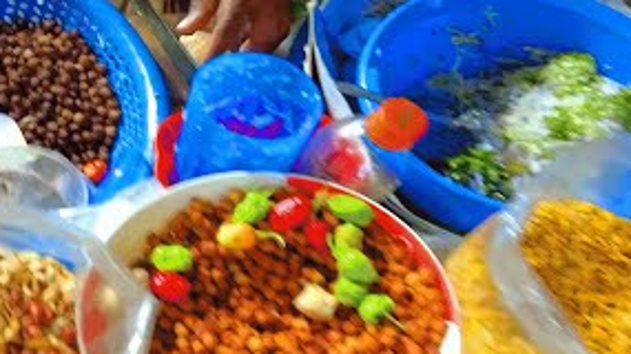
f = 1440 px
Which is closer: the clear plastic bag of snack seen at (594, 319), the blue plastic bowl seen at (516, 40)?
the clear plastic bag of snack
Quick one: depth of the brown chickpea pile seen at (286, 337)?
113.8 centimeters
